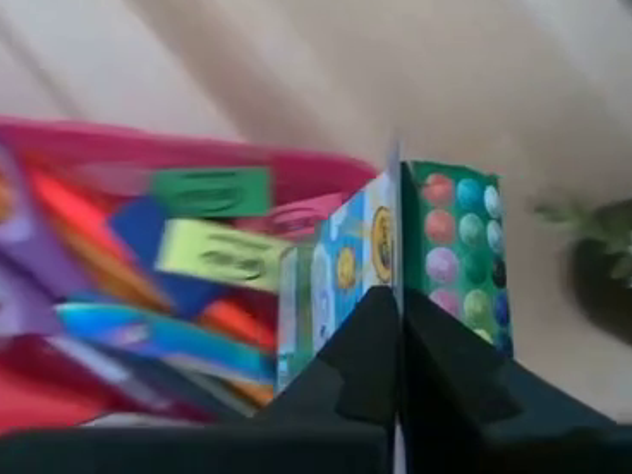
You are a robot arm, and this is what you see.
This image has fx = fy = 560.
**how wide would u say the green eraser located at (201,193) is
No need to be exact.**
approx. 2 centimetres

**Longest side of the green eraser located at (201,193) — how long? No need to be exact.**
approx. 5 centimetres

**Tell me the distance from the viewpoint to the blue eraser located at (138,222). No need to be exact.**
approx. 21 centimetres

